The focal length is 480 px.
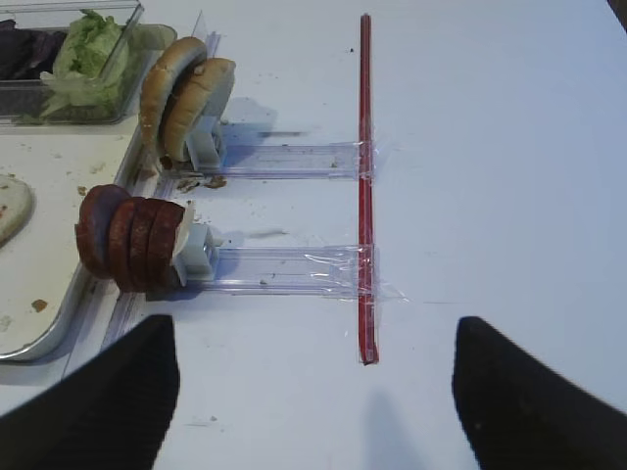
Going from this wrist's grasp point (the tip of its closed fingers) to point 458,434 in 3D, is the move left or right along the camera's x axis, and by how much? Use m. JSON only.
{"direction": "right", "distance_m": 0.080}

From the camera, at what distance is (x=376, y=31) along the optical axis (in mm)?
519

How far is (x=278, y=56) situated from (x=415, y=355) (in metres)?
0.344

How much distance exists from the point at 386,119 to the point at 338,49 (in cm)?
12.1

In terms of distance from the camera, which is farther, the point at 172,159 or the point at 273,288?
the point at 172,159

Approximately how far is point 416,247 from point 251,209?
13.2 centimetres

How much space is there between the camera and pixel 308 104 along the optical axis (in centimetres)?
45.4

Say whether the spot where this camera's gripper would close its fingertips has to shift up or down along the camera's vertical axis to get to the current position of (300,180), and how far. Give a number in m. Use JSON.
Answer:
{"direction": "up", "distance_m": 0.066}

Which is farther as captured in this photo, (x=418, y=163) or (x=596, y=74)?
(x=596, y=74)

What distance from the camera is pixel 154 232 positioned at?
0.975 feet

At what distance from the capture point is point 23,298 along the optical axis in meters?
0.338

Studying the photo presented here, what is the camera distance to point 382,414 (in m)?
0.279

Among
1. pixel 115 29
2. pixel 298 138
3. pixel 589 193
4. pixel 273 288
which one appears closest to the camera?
pixel 273 288

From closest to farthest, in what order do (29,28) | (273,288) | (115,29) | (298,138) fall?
(273,288)
(298,138)
(115,29)
(29,28)

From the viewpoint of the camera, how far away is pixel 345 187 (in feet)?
1.271

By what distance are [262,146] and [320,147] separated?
5.2cm

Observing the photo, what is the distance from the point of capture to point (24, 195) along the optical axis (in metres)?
0.387

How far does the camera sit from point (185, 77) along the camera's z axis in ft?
1.127

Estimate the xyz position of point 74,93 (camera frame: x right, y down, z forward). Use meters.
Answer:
(-0.212, -0.111, 0.424)

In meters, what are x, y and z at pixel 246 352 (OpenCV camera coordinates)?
(-0.045, 0.085, 0.307)

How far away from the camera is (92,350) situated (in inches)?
12.34

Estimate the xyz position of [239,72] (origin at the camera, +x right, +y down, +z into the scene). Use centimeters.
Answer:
(-7.8, -15.1, 49.0)

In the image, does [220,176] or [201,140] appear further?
[220,176]

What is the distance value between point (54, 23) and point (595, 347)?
0.568 m

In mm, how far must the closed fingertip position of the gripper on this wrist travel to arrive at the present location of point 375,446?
179

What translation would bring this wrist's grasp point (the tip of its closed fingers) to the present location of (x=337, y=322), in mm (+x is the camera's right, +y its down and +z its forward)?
(14, 35, 196)

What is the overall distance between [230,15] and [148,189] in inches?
10.57
